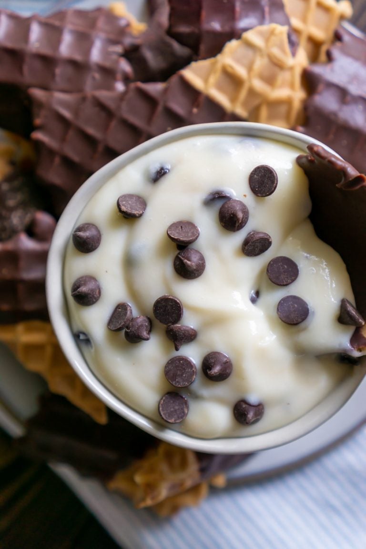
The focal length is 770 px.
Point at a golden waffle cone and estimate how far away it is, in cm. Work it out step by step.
Location: (255, 76)
Edges: (184, 69), (301, 84)
Apparent size = sqrt((301 - 184)^2 + (84 - 69)^2) = 118 px
True size: about 4.2 cm
Depth = focal length * true size / apparent size = 770 * 4.2 / 118 = 27.4 cm
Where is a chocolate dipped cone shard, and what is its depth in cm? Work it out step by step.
Location: (108, 127)
Edges: (38, 150), (202, 94)
Apparent size = sqrt((202 - 38)^2 + (150 - 94)^2) = 173 px
True size: about 6.4 cm
Depth = focal length * true size / apparent size = 770 * 6.4 / 173 = 28.5 cm
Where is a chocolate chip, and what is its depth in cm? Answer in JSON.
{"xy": [183, 233], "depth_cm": 22.5}
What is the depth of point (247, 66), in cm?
27.3
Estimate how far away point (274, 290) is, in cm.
23.4
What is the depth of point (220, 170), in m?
0.232
